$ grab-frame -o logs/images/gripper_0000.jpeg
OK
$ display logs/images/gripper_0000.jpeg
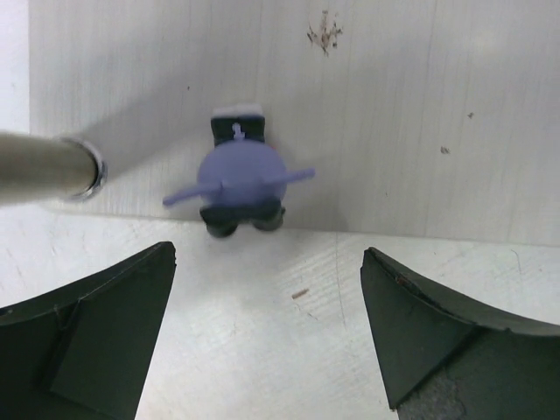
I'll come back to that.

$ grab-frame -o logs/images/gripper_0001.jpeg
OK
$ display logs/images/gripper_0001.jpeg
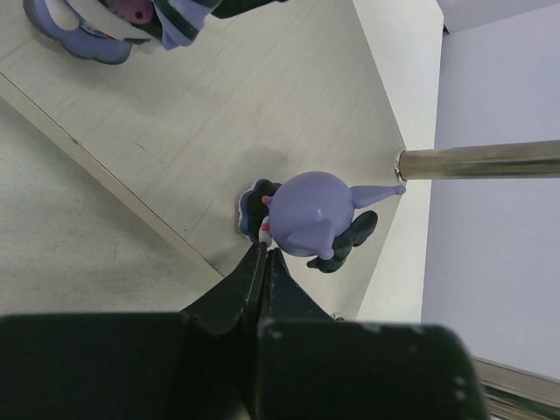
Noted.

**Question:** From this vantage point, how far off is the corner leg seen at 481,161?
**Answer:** 255 mm

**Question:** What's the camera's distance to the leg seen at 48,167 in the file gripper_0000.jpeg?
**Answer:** 123 mm

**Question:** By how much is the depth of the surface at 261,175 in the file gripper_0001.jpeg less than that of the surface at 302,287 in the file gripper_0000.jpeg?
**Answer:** 68 mm

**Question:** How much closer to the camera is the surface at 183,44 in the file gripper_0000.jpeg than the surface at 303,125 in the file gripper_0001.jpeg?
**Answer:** 41 mm

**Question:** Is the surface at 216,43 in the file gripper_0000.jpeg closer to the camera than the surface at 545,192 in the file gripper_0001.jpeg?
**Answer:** Yes

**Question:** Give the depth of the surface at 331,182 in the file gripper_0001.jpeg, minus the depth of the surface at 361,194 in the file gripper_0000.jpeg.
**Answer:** -35 mm

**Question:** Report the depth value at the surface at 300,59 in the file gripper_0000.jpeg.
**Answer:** 156 mm

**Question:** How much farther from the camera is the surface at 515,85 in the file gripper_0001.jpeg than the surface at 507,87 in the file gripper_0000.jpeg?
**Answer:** 391 mm

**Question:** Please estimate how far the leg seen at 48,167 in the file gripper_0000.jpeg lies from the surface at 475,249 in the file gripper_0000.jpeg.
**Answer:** 256 mm

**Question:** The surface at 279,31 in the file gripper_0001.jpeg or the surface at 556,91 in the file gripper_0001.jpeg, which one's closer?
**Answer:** The surface at 279,31 in the file gripper_0001.jpeg

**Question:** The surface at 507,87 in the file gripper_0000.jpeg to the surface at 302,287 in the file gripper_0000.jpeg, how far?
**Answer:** 163 mm

